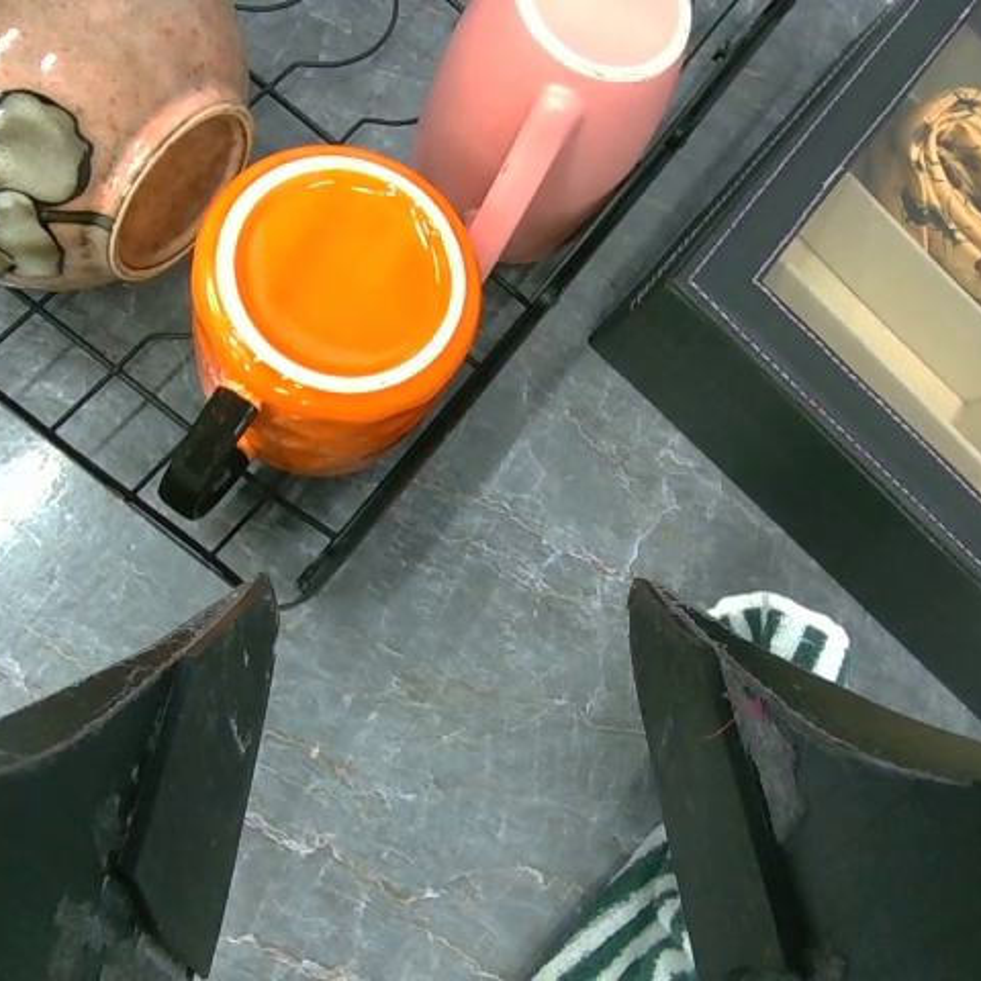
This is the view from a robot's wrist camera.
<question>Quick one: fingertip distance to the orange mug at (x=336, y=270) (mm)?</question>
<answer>119 mm.</answer>
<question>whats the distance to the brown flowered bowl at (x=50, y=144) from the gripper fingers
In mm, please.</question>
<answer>160 mm.</answer>
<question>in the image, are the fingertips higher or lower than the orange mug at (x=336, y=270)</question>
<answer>Lower.</answer>
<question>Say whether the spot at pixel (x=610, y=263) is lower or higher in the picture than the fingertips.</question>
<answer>Higher.</answer>
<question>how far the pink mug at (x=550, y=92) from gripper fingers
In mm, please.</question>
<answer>168 mm.</answer>
